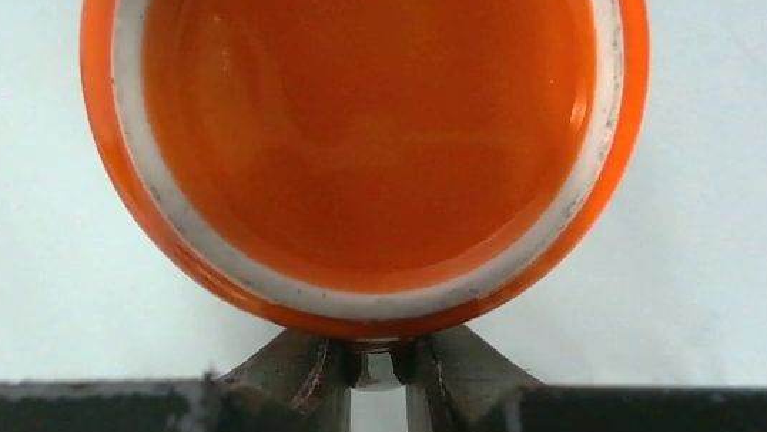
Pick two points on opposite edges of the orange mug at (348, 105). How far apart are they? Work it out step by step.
Physical span ≈ 8.5 cm
Opposite edges: (87, 105), (642, 105)
Apparent span = 642 - 87 = 555 px
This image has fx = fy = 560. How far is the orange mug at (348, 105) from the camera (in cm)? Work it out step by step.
Depth = focal length × physical span / apparent span = 560 × 8.5 / 555 = 8.6 cm
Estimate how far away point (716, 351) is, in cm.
22.2
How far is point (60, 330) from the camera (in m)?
0.283
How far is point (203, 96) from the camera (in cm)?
8.7
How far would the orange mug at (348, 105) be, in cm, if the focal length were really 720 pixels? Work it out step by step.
Depth = focal length × physical span / apparent span = 720 × 8.5 / 555 = 11.0 cm
